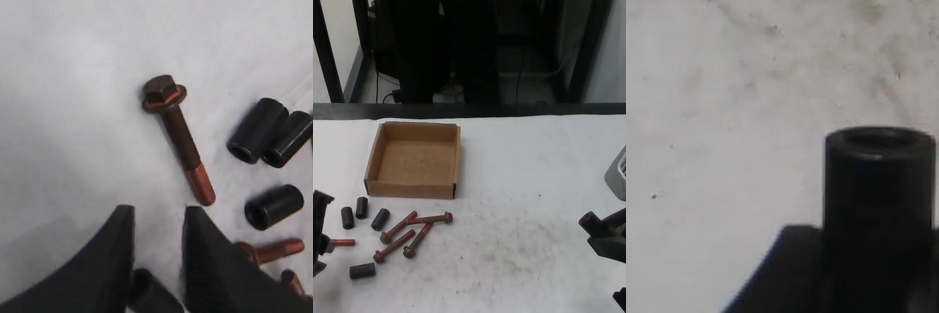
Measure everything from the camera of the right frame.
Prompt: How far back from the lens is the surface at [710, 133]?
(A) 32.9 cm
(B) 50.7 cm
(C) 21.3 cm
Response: A

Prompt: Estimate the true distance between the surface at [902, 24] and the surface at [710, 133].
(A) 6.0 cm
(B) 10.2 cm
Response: B

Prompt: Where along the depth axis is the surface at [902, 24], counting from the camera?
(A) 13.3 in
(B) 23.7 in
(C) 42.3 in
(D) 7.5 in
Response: A

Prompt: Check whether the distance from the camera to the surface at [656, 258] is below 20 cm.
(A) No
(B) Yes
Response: A

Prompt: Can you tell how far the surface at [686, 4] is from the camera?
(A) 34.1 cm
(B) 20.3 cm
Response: A

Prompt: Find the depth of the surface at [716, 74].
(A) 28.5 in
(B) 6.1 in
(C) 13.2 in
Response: C

